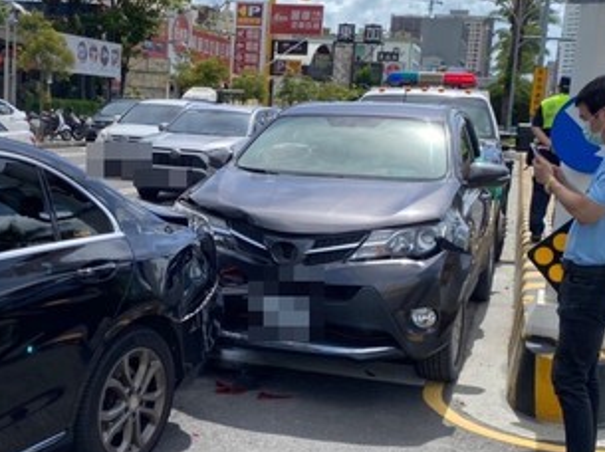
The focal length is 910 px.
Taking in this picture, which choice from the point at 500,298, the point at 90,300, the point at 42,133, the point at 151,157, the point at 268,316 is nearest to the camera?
the point at 90,300

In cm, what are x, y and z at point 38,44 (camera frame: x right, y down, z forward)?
(-933, -642, 3202)

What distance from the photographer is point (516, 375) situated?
5.54 meters

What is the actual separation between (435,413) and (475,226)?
1443mm

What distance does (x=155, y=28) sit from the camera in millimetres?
46706

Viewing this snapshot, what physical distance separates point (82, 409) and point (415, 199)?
2564mm

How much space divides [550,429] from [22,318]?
10.4ft

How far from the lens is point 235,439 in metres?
4.77

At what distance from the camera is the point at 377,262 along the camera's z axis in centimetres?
510

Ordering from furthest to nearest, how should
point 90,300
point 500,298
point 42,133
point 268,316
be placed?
point 42,133, point 500,298, point 268,316, point 90,300

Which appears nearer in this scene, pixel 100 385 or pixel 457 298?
pixel 100 385

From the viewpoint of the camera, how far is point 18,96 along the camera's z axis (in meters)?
37.2

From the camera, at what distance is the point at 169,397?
14.6 feet

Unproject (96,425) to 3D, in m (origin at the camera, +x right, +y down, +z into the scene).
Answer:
(-0.90, 0.87, 3.92)

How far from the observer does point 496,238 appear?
32.6 ft

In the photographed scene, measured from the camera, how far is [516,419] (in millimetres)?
5386

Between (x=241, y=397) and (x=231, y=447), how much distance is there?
80 centimetres

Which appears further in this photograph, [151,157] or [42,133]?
[42,133]

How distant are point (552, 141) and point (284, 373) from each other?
2.22m

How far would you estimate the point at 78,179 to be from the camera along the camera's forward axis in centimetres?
411

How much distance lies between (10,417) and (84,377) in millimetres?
433

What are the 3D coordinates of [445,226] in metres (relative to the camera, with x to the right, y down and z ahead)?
(0.82, 0.01, 5.38)

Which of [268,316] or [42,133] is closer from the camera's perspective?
[268,316]
